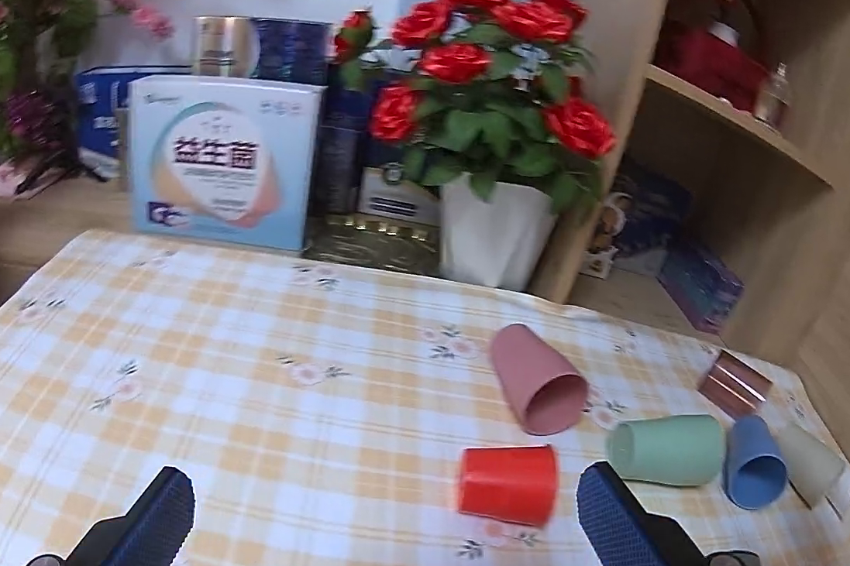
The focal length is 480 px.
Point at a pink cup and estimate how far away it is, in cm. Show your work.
Position in the image: (555, 395)
Opposite edges: (508, 403), (563, 355)
Size in the image = √((563 − 508)² + (403 − 355)²) = 73 px
True size ≈ 6.7 cm
Distance from the camera = focal length × true size ÷ size in the image = 480 × 6.7 ÷ 73 = 44.1 cm
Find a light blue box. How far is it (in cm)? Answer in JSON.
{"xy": [220, 150], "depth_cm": 59.1}
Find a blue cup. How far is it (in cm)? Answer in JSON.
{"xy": [754, 475], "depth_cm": 39.1}
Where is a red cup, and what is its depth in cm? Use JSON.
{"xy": [508, 485], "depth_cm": 31.0}
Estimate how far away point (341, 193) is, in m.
0.777
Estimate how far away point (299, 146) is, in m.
0.590
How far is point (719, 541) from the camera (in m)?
0.338
